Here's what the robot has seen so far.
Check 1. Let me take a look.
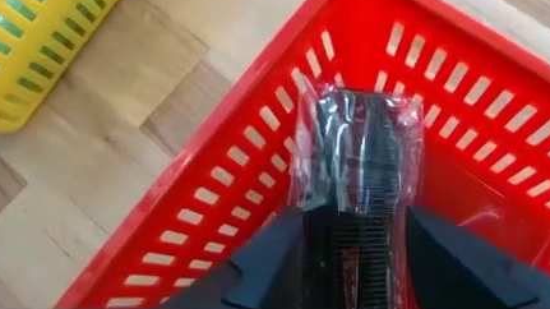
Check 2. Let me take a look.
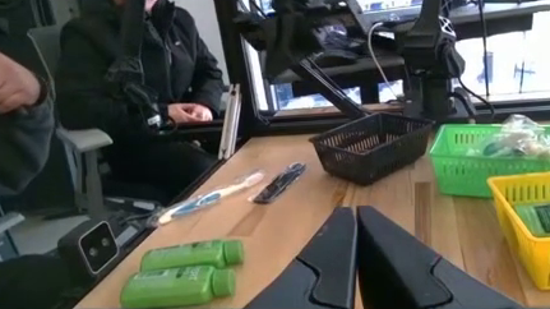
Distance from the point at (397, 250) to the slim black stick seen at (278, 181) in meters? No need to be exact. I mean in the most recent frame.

My estimate is 0.54 m.

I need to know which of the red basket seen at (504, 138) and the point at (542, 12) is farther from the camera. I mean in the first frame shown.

The point at (542, 12) sits farther back.

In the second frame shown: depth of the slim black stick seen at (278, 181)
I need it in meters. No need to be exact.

The camera is 0.61 m from the slim black stick seen at (278, 181).

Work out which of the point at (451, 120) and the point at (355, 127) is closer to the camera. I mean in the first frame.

The point at (355, 127) is nearer.

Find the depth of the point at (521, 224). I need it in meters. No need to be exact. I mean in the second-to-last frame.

Roughly 0.13 m from the viewpoint.

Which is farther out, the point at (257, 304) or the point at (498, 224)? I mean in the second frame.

The point at (498, 224) is further away.

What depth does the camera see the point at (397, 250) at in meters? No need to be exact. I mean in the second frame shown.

Its depth is about 0.08 m.

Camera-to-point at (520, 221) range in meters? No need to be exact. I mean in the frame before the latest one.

About 0.14 m from the camera.

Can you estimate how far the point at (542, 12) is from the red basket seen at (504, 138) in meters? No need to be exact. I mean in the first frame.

About 0.08 m.

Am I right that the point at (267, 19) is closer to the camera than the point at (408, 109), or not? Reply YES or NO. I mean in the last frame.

YES.

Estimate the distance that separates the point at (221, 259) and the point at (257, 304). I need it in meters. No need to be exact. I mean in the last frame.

Roughly 0.38 m.

